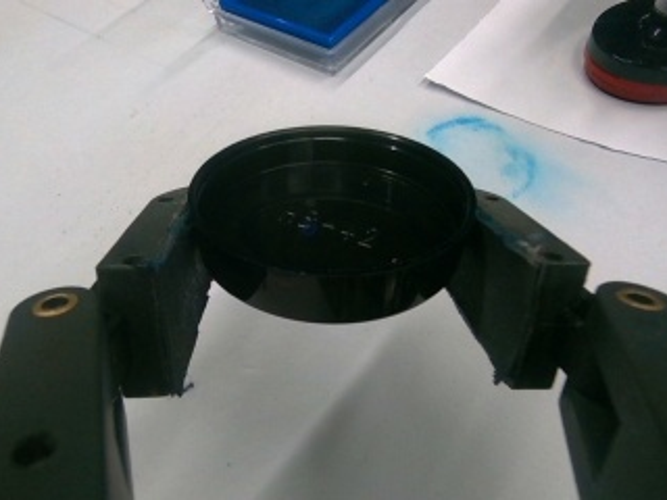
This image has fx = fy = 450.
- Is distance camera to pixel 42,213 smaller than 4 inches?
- Nope.
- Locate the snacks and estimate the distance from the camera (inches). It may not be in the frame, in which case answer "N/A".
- N/A
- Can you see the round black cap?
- Yep.
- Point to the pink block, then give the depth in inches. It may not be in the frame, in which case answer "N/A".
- N/A
